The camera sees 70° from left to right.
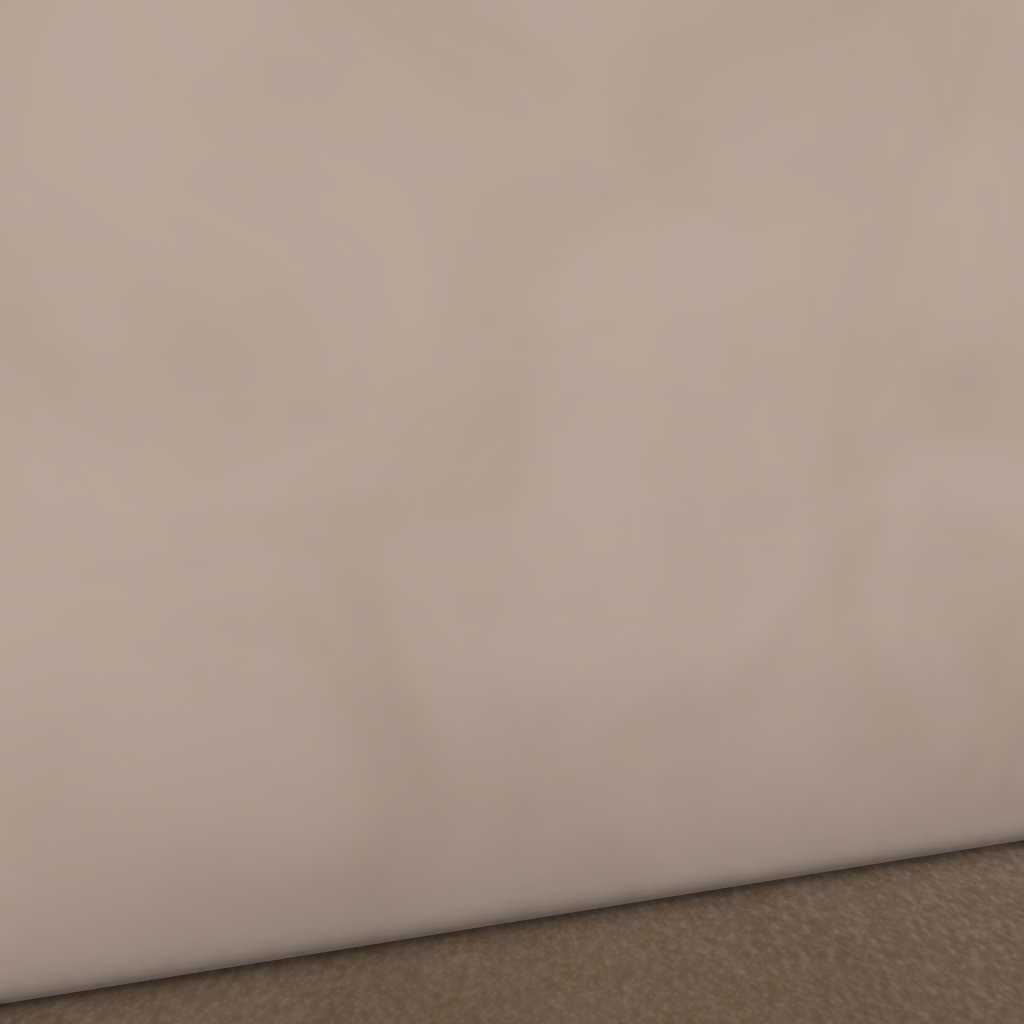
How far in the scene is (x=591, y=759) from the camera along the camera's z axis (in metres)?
0.875

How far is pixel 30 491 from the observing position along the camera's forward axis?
2.165 ft

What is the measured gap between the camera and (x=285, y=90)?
25.06 inches

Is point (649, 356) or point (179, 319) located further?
point (649, 356)

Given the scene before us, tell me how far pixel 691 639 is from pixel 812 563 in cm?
17.6

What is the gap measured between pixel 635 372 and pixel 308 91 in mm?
401

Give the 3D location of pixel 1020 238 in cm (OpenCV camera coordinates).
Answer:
(59.1, -31.8, 85.5)

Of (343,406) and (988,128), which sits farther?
(988,128)

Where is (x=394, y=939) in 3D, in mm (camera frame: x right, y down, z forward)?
(-138, 503, 865)

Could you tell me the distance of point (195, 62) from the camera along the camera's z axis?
24.23 inches

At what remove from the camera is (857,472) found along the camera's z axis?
34.41 inches

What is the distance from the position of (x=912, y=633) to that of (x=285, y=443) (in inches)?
31.83

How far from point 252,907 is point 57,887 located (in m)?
0.195

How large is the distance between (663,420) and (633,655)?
274 millimetres

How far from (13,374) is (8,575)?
0.183m

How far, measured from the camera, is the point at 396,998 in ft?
2.600

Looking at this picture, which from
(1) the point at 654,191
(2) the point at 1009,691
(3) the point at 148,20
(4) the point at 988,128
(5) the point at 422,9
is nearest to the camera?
(3) the point at 148,20

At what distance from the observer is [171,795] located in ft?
2.486

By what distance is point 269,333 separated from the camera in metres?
0.678

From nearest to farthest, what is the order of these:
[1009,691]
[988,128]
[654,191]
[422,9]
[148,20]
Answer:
[148,20] → [422,9] → [654,191] → [988,128] → [1009,691]

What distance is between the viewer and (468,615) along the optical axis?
0.793 m

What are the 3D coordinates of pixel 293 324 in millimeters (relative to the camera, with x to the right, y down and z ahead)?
(-203, -174, 682)

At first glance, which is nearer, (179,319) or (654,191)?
(179,319)
